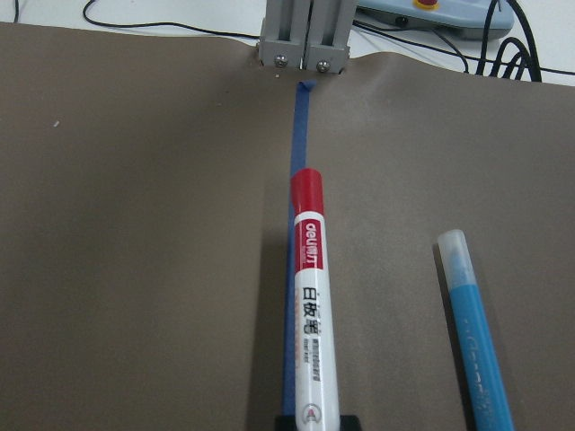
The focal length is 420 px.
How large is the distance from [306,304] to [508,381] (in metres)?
0.121

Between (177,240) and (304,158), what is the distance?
0.102m

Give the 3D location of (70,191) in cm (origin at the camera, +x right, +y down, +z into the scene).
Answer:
(-12.8, -1.5, 24.7)

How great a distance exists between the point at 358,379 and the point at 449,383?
4.5 centimetres

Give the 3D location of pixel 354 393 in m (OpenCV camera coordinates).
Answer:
(0.032, 0.083, 0.197)

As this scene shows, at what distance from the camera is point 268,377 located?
0.198 meters

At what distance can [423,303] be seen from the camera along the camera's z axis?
0.749 feet

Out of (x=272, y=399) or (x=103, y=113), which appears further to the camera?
(x=103, y=113)

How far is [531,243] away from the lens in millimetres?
260

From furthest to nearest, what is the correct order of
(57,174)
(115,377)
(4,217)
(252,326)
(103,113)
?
(103,113) > (57,174) > (4,217) > (252,326) > (115,377)

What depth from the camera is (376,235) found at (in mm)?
251

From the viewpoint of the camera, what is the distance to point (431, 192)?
0.906 ft

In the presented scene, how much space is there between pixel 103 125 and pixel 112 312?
13.6 centimetres

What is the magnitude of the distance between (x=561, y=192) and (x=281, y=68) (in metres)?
0.222

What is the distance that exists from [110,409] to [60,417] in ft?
0.067

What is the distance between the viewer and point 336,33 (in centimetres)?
30.5

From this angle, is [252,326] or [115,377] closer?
[115,377]

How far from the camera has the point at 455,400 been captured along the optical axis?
0.200m

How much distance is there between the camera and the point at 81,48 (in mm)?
324

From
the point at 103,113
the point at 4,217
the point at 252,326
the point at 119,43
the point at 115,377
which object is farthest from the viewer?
the point at 119,43

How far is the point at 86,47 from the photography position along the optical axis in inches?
12.85

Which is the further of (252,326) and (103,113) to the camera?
(103,113)

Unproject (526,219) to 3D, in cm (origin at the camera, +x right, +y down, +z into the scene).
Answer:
(15.5, 0.1, 27.1)
